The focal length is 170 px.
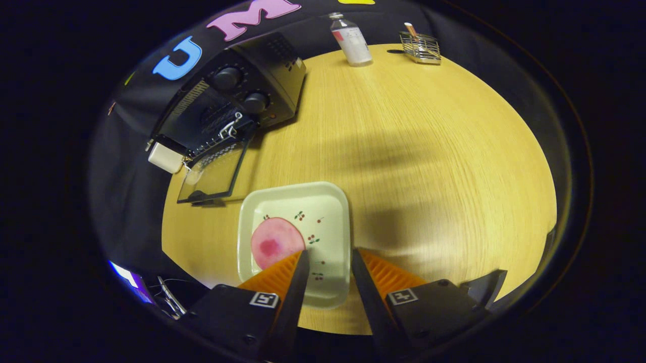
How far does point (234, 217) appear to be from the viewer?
235 mm

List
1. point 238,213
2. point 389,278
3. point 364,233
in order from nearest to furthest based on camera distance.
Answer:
point 389,278 → point 364,233 → point 238,213

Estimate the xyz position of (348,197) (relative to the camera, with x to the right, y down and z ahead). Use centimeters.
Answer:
(2.2, 1.1, 17.6)

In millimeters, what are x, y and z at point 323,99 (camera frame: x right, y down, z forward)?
(-8, -191, 267)

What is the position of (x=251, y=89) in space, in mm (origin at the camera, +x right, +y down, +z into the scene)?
(-107, -158, 173)

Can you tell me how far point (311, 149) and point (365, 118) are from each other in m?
0.094

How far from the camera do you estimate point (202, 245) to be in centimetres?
24.9

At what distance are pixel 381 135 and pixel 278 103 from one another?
0.525 feet

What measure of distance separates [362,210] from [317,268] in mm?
86

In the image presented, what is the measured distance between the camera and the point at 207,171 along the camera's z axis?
322mm

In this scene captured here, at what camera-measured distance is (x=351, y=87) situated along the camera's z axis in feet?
0.835

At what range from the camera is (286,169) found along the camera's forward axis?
22.5 centimetres

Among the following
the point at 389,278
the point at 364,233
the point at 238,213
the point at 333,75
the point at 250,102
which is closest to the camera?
the point at 389,278

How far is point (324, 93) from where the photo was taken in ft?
0.900

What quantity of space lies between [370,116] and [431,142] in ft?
0.317

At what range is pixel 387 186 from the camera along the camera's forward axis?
0.541 feet

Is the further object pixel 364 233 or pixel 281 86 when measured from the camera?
pixel 281 86

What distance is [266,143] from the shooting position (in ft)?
0.889

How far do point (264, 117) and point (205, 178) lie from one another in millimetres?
228

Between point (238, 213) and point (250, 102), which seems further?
point (238, 213)

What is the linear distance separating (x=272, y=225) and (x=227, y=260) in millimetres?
125

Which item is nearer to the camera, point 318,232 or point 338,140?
point 318,232

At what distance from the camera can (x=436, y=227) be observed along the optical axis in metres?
0.130
